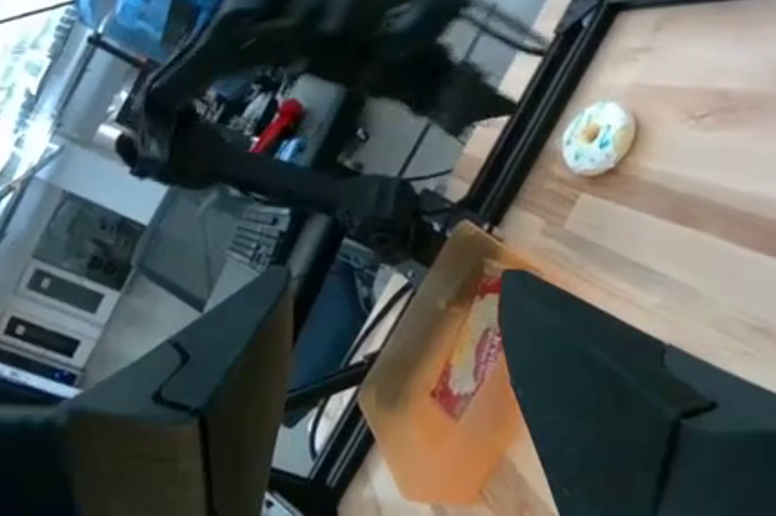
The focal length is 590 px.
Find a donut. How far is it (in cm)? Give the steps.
Position in the image: (602, 128)
Opposite edges: (574, 173), (619, 106)
Size in pixels = sqrt((619 - 574)^2 + (173 - 106)^2) = 81 px
Actual size: about 8.1 cm
Distance from the camera = focal length * actual size / size in pixels = 590 * 8.1 / 81 = 59.0 cm
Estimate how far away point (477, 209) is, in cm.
76.6
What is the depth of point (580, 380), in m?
0.075
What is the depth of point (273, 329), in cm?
8.7
